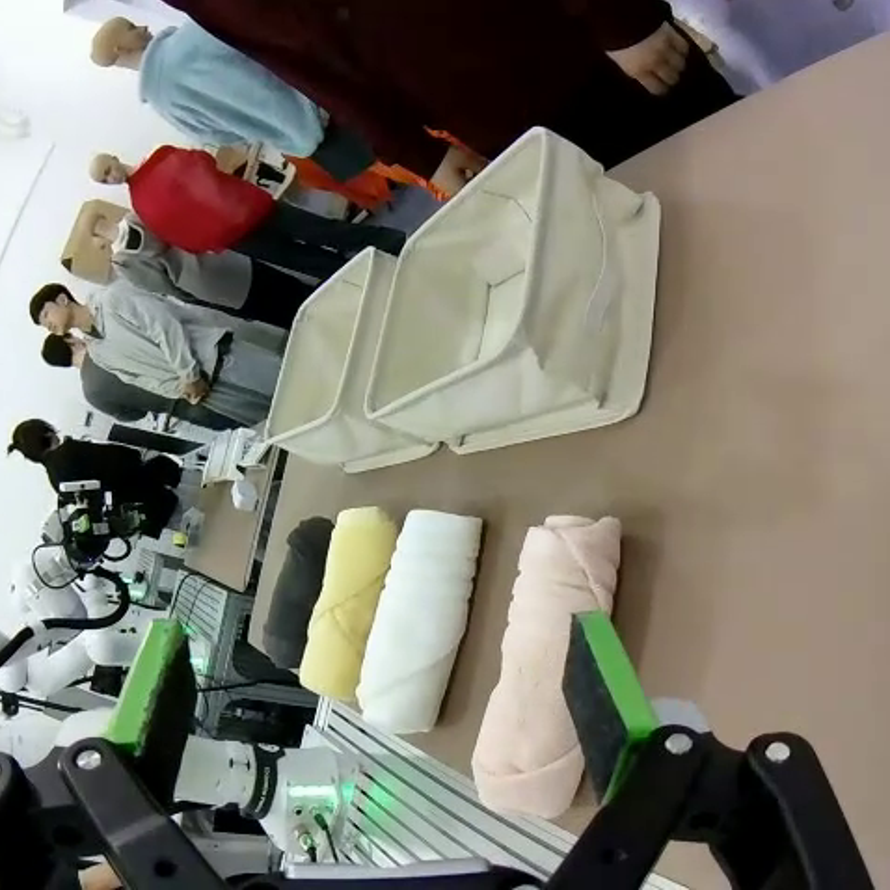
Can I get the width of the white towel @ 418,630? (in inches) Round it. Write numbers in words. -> three inches
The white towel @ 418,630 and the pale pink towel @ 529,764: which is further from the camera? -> the white towel
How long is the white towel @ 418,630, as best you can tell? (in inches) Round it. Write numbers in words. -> eight inches
